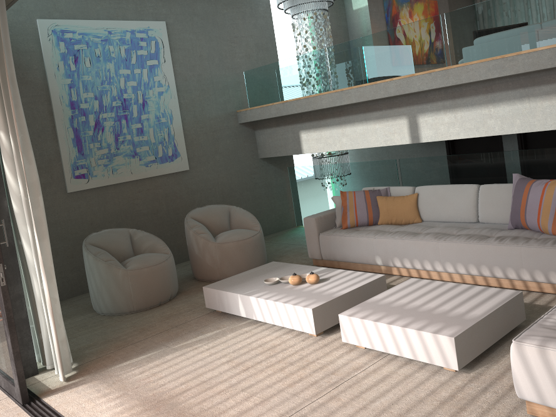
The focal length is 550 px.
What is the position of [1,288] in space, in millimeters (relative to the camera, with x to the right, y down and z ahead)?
(-1862, 540, 3738)

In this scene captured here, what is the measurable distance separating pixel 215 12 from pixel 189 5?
1.49ft

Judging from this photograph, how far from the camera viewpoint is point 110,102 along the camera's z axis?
683 centimetres

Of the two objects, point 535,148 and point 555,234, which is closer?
point 555,234

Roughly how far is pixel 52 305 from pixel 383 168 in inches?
185

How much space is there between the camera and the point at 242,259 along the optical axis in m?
6.31

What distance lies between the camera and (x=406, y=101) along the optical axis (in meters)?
6.37

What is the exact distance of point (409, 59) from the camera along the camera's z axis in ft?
20.1

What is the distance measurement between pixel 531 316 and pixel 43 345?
3.72 meters

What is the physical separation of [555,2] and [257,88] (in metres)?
4.22

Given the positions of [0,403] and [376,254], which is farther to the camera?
[376,254]

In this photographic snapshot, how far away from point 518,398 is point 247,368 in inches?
68.0

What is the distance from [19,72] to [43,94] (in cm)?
36

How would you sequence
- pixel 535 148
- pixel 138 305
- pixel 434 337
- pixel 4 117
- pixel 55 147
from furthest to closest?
1. pixel 535 148
2. pixel 55 147
3. pixel 138 305
4. pixel 4 117
5. pixel 434 337

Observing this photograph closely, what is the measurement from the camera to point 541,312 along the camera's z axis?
4.12 m

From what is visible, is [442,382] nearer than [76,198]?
Yes

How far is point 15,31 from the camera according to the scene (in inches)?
239

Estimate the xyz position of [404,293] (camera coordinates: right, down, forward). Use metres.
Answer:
(0.95, 0.63, 4.22)

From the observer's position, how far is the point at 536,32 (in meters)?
5.08

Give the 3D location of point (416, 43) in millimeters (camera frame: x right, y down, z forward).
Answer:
(1527, -1815, 6005)

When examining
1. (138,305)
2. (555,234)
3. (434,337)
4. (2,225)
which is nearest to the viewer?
(434,337)

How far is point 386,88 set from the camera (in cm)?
617

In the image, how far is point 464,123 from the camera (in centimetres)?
590
